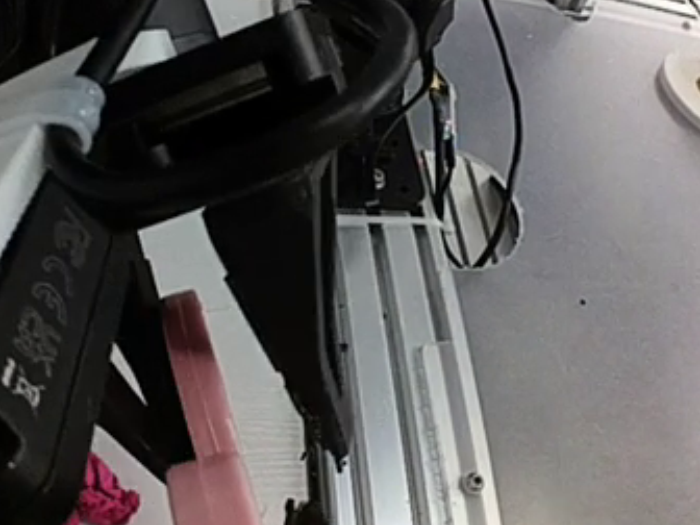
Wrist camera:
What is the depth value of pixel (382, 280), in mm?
approx. 425 millimeters

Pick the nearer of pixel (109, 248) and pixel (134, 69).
pixel (109, 248)

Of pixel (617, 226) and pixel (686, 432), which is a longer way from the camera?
pixel (617, 226)

